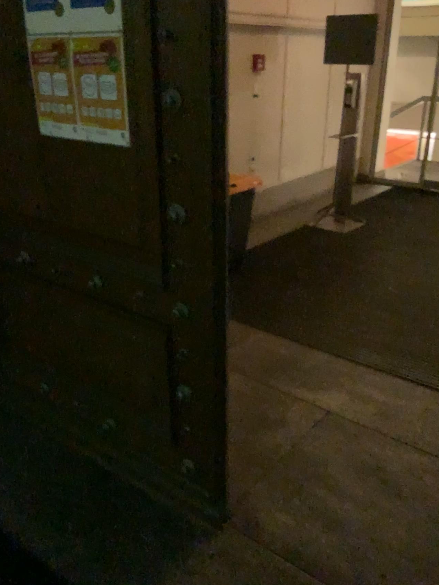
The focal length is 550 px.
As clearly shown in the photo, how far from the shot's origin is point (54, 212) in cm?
193

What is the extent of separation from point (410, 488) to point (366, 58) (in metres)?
4.00

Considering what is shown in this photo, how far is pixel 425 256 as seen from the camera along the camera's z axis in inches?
175

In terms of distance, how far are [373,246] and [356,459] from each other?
109 inches

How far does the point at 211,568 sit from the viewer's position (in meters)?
1.70

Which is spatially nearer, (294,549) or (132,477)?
(294,549)

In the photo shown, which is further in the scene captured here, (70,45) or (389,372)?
(389,372)

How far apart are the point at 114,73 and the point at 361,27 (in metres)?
3.99

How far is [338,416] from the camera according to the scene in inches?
97.0

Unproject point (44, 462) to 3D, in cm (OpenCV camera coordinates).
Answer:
(-68, 66, 215)

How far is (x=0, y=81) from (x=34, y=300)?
2.75ft

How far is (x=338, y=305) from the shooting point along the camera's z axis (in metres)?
3.56

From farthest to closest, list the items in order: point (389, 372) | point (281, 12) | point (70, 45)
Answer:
point (281, 12)
point (389, 372)
point (70, 45)

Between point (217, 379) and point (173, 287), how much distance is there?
12.1 inches

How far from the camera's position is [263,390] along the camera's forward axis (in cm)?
264

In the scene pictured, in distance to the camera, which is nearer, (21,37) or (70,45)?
(70,45)

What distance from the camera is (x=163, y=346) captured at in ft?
5.91

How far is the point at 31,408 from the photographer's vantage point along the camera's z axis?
2.38m

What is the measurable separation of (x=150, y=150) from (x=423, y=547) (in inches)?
60.0

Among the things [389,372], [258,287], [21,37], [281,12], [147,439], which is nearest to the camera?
[21,37]

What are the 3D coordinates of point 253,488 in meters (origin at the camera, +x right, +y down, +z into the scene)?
(0.12, 0.72, 2.05)

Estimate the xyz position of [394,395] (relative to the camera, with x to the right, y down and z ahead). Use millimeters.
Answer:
(822, 483, 2617)

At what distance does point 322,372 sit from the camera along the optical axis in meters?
2.81
